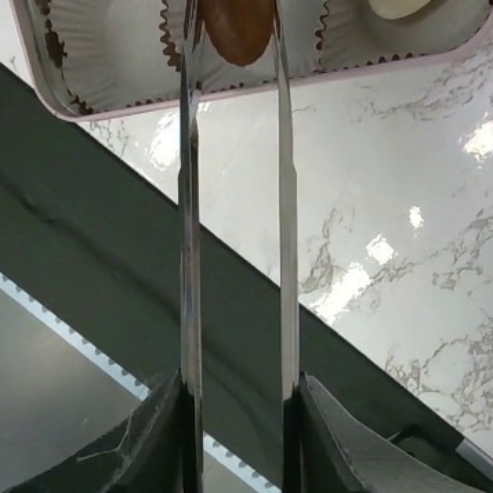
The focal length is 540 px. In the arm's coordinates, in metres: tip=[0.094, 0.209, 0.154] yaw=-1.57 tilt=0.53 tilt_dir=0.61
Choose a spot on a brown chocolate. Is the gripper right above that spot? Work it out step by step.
Brown chocolate: at (236, 4)
Going straight down, the gripper lands at: (332, 237)
Offset right in the picture: about -0.023 m
Offset up in the picture: about 0.098 m
Picture right, in the arm's axes = (cos(yaw), sin(yaw)) = (cos(-1.57), sin(-1.57)) = (0.001, -1.000)
Picture up, in the arm's axes = (-sin(yaw), cos(yaw)) = (1.000, 0.001)
Move = offset right * picture right + offset up * picture up = -0.023 * (0.001, -1.000) + 0.098 * (1.000, 0.001) = (0.098, 0.023) m
Goal = tip + move = (0.094, 0.209) + (0.098, 0.023) = (0.192, 0.232) m
Length of the move = sqrt(0.098^2 + 0.023^2) = 0.101 m
Lined up (within 0.02 m)? 0.101 >= 0.02, so no
